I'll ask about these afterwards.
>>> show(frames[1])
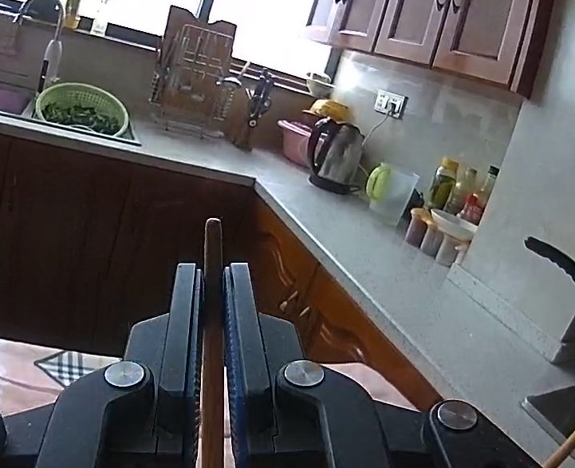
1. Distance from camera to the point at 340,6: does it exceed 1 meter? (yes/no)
Yes.
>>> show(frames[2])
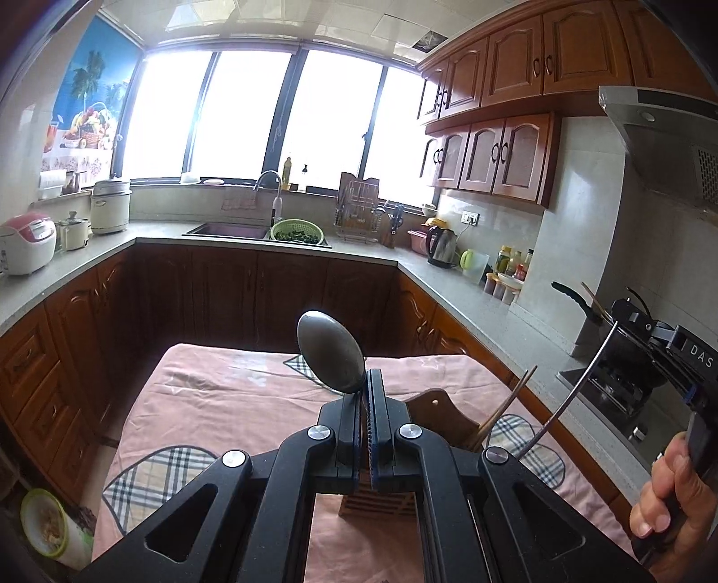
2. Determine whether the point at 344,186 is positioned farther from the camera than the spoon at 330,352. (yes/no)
Yes.
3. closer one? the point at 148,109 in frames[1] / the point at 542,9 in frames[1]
The point at 542,9 in frames[1].
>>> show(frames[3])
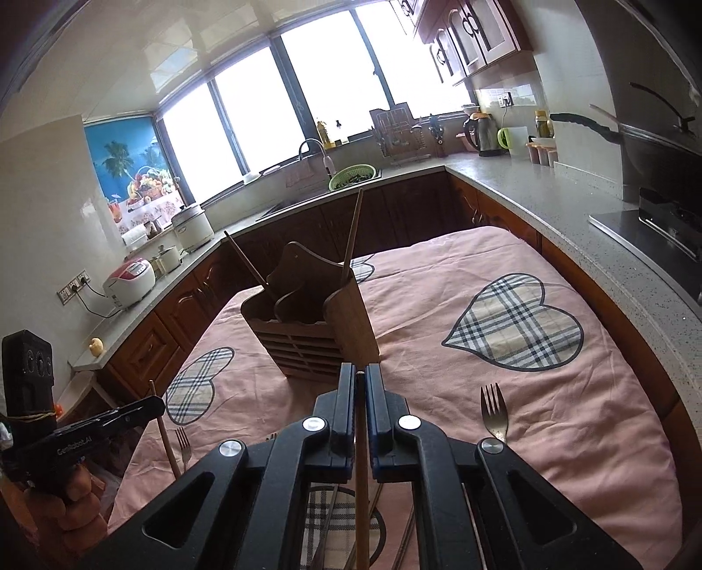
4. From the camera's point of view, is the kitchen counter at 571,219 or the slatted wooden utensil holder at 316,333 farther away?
The kitchen counter.
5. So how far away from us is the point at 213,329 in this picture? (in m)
0.59 meters.
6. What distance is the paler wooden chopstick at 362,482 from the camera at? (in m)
0.09 meters.
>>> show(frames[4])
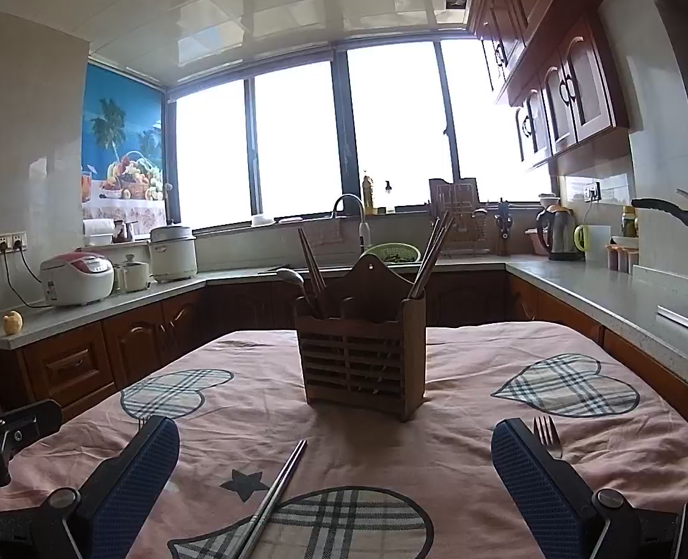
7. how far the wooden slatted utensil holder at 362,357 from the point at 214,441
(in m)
0.18 meters.
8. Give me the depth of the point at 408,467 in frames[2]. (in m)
0.07 meters.
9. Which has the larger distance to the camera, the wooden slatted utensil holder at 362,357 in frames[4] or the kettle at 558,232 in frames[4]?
The kettle.
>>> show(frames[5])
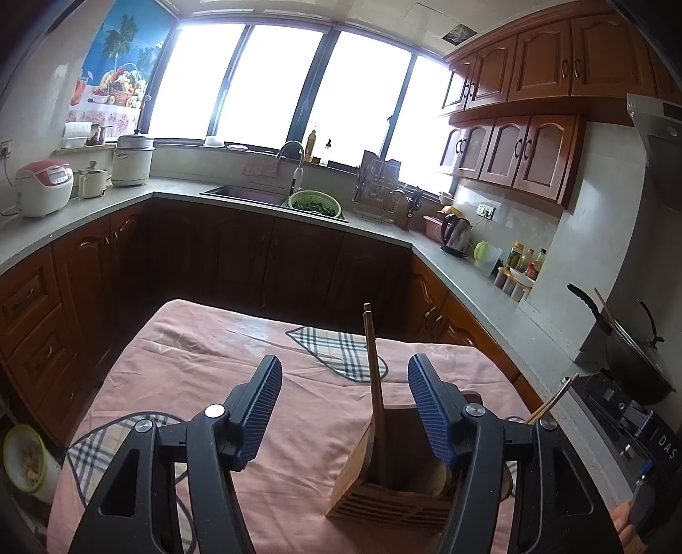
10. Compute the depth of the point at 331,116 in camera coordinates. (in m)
1.60 meters.
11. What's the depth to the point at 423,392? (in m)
0.09 meters.
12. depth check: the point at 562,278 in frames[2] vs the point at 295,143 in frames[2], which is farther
The point at 295,143 in frames[2].
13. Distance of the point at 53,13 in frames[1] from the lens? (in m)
1.64 meters.
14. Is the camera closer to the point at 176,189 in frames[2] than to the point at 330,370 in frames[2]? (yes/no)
No.
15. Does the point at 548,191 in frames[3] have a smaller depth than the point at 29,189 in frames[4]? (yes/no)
Yes.
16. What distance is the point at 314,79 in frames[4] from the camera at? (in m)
2.14 meters.
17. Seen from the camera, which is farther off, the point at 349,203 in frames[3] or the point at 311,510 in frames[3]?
The point at 349,203 in frames[3].
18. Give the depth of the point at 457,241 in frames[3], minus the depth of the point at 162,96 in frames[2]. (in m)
-0.82 meters.
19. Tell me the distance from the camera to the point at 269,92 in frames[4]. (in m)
2.21 meters.
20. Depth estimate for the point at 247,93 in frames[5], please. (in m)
1.56 meters.
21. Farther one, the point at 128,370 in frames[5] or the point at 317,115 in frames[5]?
The point at 317,115 in frames[5].
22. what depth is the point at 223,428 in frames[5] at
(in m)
0.06 meters.
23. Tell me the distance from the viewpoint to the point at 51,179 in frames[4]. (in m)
1.33 meters.
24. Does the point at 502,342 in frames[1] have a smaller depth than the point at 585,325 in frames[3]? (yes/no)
No.
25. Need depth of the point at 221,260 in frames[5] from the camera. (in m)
1.27 meters.
